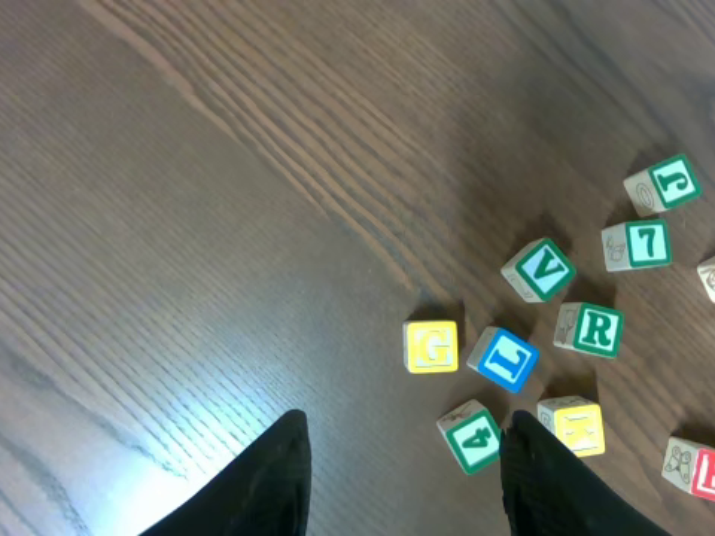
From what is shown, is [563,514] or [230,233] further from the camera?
[230,233]

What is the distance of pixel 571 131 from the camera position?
0.330 m

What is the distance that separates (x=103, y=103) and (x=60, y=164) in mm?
48

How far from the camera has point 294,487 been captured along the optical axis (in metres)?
0.084

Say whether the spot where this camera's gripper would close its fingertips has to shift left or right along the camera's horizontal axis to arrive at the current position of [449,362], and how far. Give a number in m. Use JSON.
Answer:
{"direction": "right", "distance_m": 0.047}

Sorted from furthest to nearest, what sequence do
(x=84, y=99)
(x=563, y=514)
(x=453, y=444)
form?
(x=84, y=99)
(x=453, y=444)
(x=563, y=514)

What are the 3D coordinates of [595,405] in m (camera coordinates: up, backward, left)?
(-0.085, -0.284, -0.146)

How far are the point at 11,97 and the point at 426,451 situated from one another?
0.354 meters

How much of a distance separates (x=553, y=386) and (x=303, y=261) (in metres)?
0.188

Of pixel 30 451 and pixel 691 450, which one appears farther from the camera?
pixel 30 451

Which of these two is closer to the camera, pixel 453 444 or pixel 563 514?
pixel 563 514

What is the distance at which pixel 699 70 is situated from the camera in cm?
33.3

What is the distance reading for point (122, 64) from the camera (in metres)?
0.334

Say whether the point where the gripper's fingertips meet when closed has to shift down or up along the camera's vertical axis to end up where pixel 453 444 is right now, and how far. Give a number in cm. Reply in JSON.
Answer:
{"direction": "down", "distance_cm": 7.2}

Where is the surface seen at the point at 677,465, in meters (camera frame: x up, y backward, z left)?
(-0.130, -0.297, -0.210)

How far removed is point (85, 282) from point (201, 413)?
0.111 meters

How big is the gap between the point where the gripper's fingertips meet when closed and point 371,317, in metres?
0.225

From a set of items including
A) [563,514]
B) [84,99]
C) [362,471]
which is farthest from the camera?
[84,99]

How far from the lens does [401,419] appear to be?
1.031ft

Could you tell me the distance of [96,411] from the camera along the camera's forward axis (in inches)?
12.42

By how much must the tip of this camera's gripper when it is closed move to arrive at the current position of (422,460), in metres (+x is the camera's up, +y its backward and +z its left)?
(-0.092, -0.217, -0.034)

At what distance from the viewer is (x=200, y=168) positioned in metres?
0.328

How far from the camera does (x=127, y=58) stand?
334mm

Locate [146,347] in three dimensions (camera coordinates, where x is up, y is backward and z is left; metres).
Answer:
(-0.050, -0.318, 0.132)

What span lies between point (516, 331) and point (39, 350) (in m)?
0.305

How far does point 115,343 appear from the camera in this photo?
0.319m

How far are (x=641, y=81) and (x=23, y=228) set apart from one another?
43.2 centimetres
